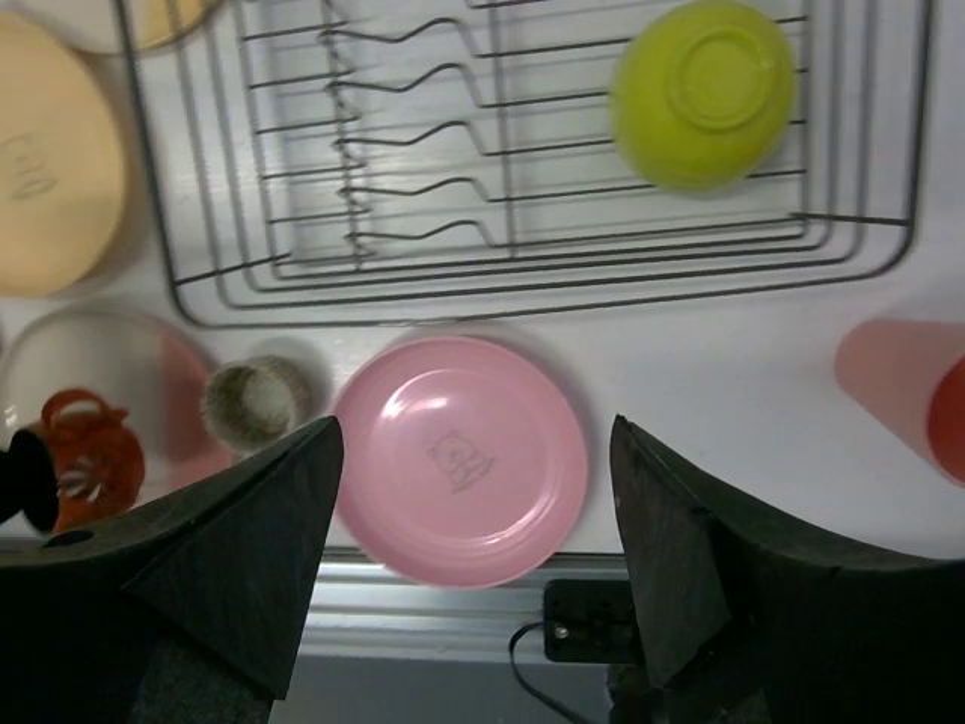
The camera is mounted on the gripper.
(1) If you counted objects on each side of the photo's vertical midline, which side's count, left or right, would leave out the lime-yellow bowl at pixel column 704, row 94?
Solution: left
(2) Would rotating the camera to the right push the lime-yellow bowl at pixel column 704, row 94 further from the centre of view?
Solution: no
